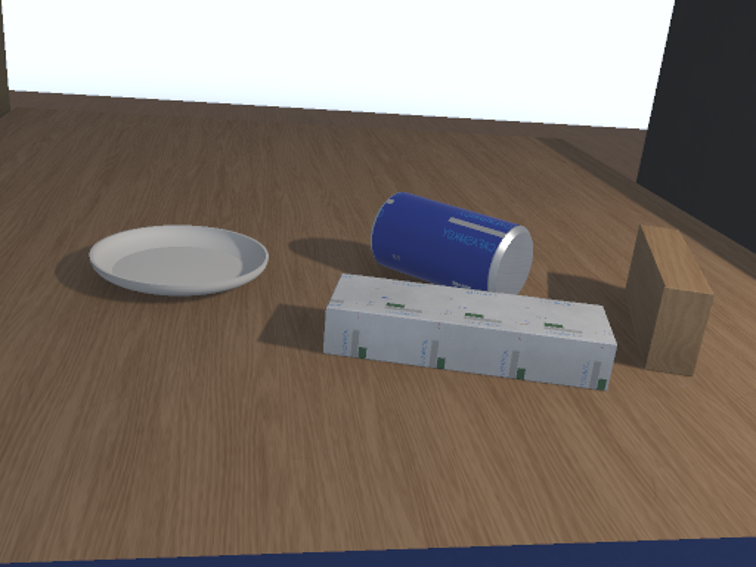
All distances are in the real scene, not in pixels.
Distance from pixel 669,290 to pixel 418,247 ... 8 inches
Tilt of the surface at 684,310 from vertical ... 0°
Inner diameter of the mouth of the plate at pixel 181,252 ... 5 inches
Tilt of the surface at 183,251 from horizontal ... 2°
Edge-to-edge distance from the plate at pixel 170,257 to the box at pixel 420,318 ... 3 inches
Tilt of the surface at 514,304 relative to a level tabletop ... 0°
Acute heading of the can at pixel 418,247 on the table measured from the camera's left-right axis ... 38°
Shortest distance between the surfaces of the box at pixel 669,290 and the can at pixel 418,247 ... 3 inches
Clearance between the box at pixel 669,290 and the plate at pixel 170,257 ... 11 inches
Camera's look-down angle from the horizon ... 22°
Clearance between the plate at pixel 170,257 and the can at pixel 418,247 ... 3 inches
